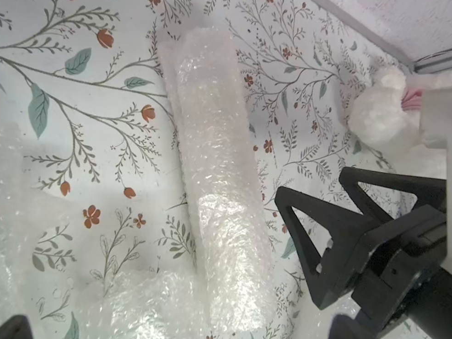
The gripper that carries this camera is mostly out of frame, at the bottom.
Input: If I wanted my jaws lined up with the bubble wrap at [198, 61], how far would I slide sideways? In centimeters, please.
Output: 1.4 centimeters right
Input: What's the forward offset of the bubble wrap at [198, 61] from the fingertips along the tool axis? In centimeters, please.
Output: ~25.1 centimeters
